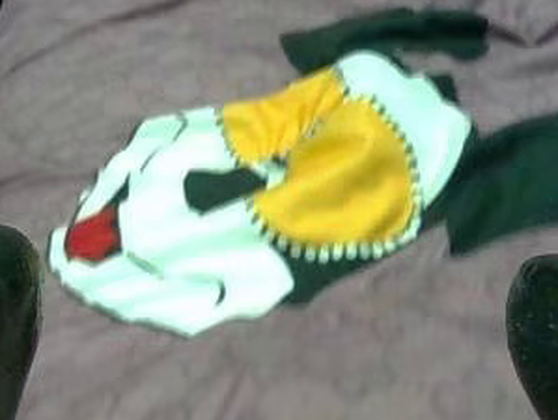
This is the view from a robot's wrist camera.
The point at (331, 10) is how far from the camera? Answer: ~0.450 metres
Is the point at (267, 195) out past 0.15 metres from the camera? Write 1 for yes and 0 for no. Answer: 1
what depth is the point at (333, 252) at Answer: ~0.285 metres
Where along the depth axis is the point at (243, 342), counting from the camera? Answer: ~0.244 metres
Does the point at (329, 109) lie farther from the camera than the point at (99, 2)? Write 1 for yes and 0 for no. Answer: 0
The point at (243, 342) and the point at (267, 195): distance? Answer: ~0.077 metres
Tell me how far into the scene the point at (523, 376) sits, measured from the camera. Answer: ~0.102 metres
